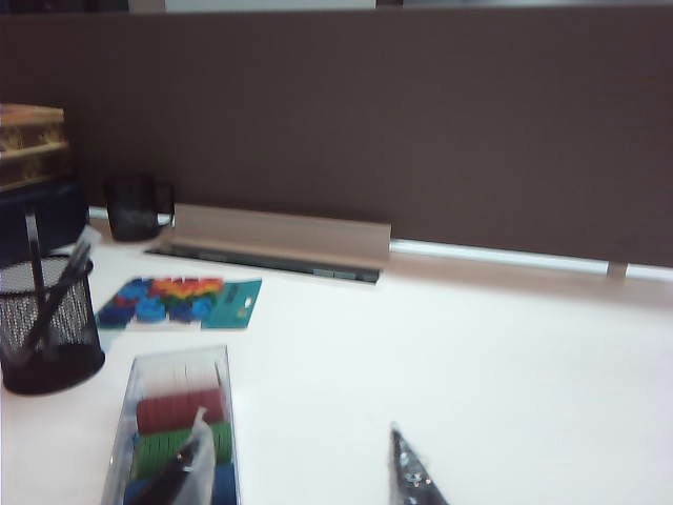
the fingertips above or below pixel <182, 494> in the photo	above
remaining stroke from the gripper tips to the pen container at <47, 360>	23 cm
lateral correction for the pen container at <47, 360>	left
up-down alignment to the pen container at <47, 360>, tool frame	21 cm down
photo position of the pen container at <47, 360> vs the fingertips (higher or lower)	higher
